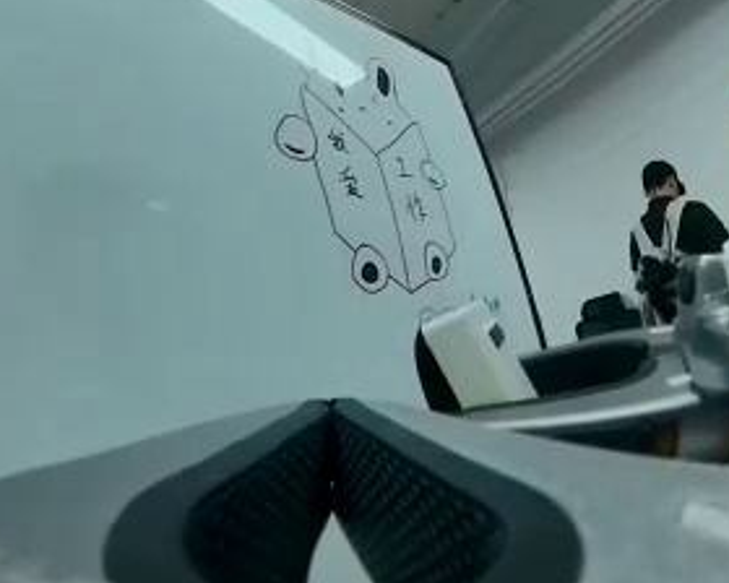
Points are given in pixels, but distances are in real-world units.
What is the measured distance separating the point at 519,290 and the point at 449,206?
0.186m

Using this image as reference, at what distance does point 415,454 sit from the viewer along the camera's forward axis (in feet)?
0.283

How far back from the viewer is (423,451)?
0.284 feet

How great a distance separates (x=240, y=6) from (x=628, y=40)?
3.042 metres

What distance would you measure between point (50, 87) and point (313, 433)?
0.980ft

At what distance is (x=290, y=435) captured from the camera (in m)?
0.095

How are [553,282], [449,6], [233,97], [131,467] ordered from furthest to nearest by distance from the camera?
[553,282] → [449,6] → [233,97] → [131,467]

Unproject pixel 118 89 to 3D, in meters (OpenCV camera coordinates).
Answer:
(-0.194, -0.153, 0.244)

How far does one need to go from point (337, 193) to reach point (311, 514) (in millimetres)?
321

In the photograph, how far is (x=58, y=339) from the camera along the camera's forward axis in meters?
0.200

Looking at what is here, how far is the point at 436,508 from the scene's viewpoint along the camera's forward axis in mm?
78

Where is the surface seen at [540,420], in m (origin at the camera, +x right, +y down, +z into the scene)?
(0.061, 0.046, 0.136)

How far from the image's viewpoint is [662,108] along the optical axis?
210.1 cm

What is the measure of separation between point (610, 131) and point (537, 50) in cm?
79.2

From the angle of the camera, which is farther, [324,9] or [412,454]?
[324,9]

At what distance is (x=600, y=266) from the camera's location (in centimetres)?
253.6

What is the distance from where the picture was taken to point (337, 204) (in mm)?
380

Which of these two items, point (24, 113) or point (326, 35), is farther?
point (326, 35)

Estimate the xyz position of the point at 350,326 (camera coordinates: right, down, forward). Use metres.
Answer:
(-0.013, 0.032, 0.360)

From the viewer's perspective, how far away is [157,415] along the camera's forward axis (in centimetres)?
23.5

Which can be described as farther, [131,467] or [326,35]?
[326,35]

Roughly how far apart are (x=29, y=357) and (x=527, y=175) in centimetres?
319.4

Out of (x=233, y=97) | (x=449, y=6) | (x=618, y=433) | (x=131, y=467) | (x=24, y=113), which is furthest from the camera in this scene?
(x=449, y=6)
